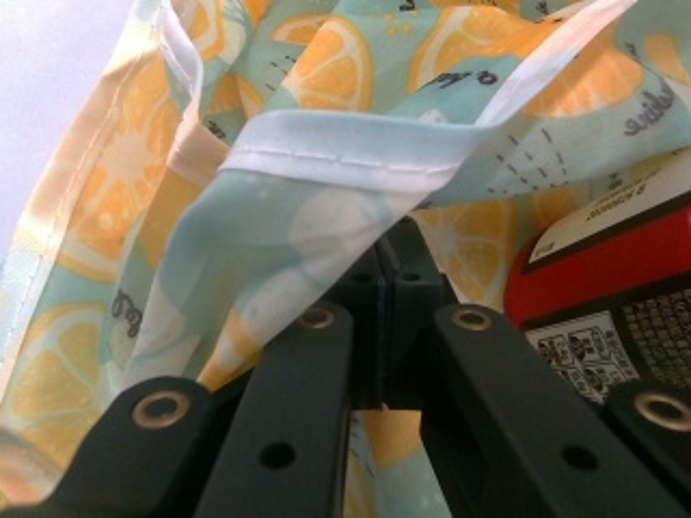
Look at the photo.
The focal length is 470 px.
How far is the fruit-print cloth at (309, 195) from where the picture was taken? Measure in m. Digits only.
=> 0.066
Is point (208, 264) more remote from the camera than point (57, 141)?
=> no
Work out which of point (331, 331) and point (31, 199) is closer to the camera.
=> point (331, 331)
